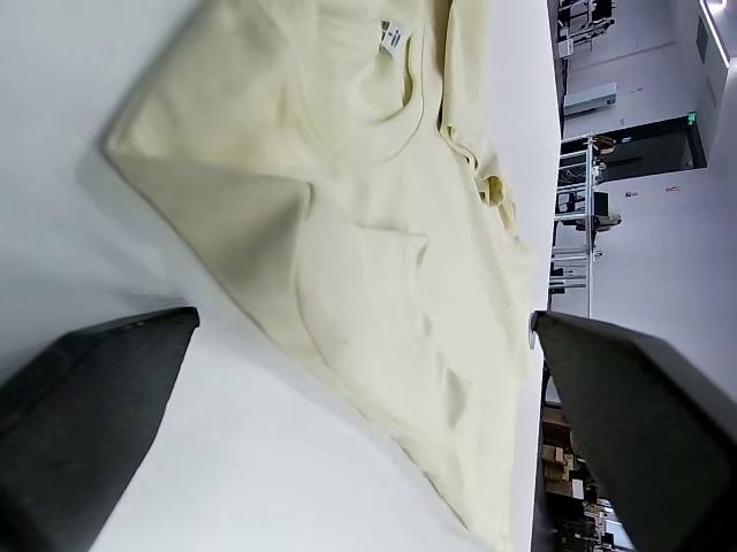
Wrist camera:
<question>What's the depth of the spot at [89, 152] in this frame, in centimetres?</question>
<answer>9</answer>
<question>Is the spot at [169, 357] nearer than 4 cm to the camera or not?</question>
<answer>no</answer>
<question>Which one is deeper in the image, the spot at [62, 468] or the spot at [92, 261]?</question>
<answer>spot at [92, 261]</answer>
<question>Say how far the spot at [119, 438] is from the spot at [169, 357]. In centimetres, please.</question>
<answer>2</answer>
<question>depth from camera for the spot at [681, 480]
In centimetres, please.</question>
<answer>5</answer>
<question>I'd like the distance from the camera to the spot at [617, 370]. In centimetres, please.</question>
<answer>7</answer>
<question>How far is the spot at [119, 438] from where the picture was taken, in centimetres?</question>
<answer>7</answer>
